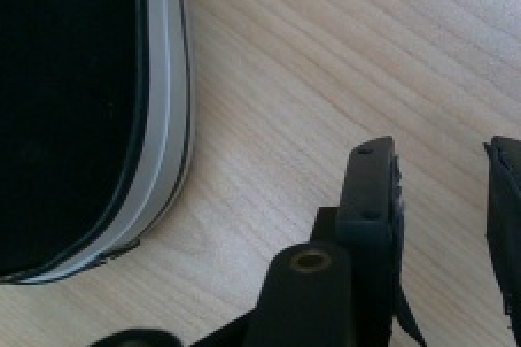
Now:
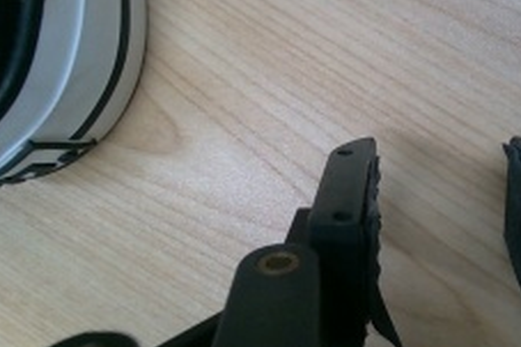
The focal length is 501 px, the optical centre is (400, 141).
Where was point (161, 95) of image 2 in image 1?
[197, 206]
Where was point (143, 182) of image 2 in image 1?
[170, 274]
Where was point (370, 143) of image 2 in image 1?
on the gripper
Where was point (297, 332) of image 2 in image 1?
on the gripper
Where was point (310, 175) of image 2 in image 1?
hidden
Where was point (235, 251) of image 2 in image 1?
hidden
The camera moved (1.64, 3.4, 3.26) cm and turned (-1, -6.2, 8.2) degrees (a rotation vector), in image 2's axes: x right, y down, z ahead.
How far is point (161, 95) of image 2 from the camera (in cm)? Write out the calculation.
Match in image 1: (197, 206)
Lens distortion: small
Without the rotation = (197, 206) rotated by (1, 6.2, -8.2) degrees = (268, 218)
Shift in y = 218 - 95 = 123 px
Pixels from centre = 218 - 141 = 77 px
Depth = (focal length · move down - pixels from centre · move ahead) / shift = (501 · 3.4 - 77 · 3.26) / 123 = (1703.4 - 251.02) / 123 = 1452.38 / 123 = 11.8 cm
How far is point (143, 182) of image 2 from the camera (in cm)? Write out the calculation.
Match in image 1: (170, 274)
Lens distortion: small
Without the rotation = (170, 274) rotated by (1, 6.2, -8.2) degrees = (253, 286)
Shift in x = 253 - 143 = 110 px
Pixels from centre = 253 - 400 = -147 px
Depth = (focal length · move right - pixels from centre · move ahead) / shift = (501 · 1.64 - (-147) · 3.26) / 110 = (821.64 - (-479.22)) / 110 = 1300.86 / 110 = 11.8 cm
